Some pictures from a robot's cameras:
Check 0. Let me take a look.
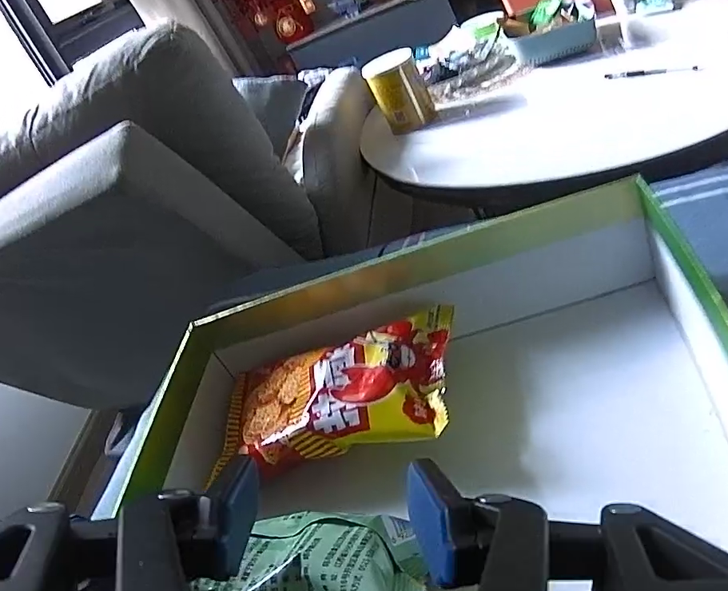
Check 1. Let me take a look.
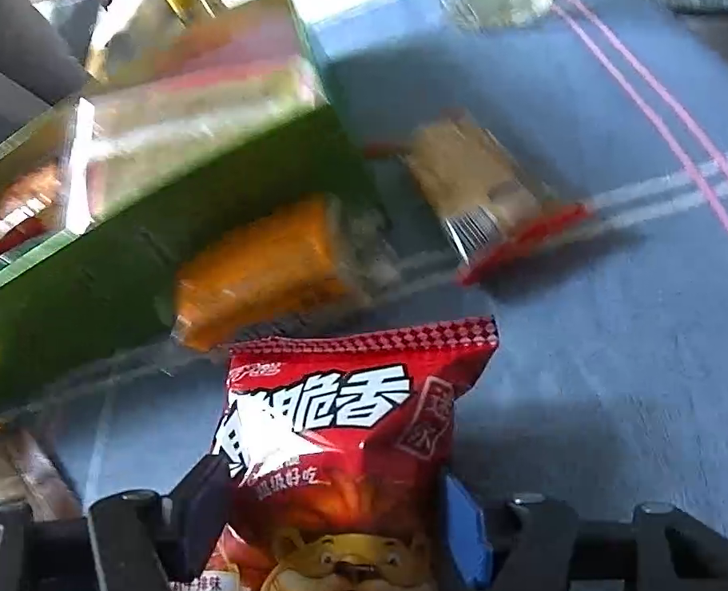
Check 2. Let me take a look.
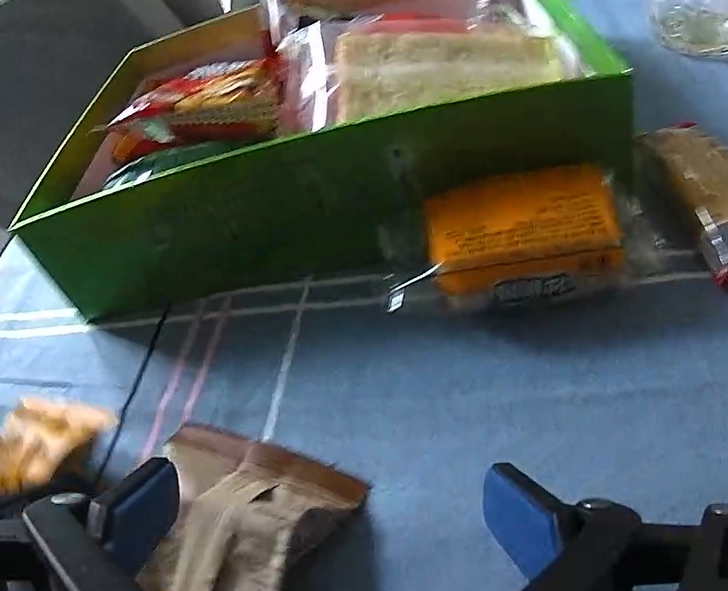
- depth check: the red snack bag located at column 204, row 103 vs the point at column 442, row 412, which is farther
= red snack bag located at column 204, row 103
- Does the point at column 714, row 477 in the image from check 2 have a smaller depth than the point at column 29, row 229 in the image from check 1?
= yes
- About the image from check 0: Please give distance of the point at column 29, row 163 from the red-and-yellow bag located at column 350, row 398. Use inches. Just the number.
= 18.8
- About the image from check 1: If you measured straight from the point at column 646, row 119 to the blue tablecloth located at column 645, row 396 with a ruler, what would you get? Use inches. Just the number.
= 5.3
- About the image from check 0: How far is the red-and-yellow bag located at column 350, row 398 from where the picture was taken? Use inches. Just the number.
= 10.7
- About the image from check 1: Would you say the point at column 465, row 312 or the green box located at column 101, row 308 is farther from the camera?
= green box located at column 101, row 308
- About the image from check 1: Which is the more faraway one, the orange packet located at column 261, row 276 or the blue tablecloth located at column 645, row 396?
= orange packet
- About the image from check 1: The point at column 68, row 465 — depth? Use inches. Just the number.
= 9.3
